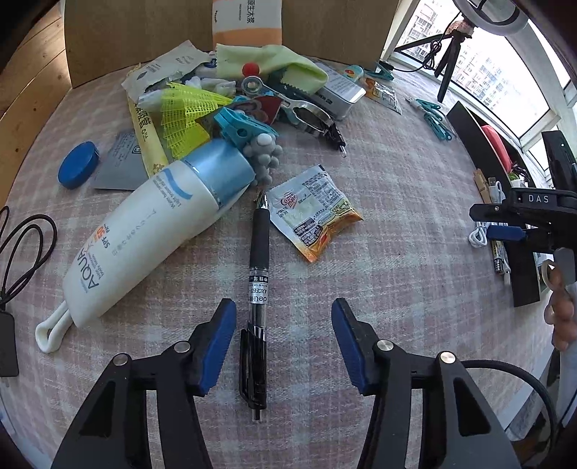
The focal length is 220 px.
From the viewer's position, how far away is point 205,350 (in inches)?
2.88

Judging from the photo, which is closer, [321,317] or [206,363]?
[206,363]

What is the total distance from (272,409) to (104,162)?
0.752ft

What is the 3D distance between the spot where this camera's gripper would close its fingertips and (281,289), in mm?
9

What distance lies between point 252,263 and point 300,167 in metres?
0.088

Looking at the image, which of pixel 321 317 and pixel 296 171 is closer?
pixel 321 317

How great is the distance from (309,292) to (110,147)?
0.220 m

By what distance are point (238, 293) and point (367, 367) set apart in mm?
87

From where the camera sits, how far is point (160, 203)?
0.325 ft

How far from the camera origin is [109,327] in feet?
0.348

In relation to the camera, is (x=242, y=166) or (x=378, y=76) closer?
(x=242, y=166)

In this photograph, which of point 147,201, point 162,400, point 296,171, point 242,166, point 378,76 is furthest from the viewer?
point 378,76

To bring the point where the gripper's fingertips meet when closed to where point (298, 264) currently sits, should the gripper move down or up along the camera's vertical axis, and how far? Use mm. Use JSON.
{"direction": "up", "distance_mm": 22}

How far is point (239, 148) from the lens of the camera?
0.118 m

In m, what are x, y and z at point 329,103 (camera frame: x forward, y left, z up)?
(0.168, -0.040, 0.127)

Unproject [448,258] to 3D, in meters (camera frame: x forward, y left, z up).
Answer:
(0.168, -0.153, -0.013)

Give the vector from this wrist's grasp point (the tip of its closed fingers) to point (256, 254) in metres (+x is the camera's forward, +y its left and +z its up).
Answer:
(0.000, 0.017, 0.029)

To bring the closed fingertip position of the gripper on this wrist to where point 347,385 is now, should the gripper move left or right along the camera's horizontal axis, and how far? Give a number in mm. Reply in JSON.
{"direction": "right", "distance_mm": 41}

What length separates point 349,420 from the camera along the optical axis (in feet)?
0.368

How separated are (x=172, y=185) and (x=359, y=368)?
120mm

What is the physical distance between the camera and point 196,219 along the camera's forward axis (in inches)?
4.29

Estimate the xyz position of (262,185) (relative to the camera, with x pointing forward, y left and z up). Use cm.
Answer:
(15.6, 1.6, 4.3)

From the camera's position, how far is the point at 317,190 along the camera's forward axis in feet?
0.514

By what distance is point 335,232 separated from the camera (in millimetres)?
151

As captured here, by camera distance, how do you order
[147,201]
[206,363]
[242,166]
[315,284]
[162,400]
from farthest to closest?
[315,284], [242,166], [147,201], [206,363], [162,400]

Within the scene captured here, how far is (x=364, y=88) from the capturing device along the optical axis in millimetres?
238

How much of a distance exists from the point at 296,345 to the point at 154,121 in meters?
0.210
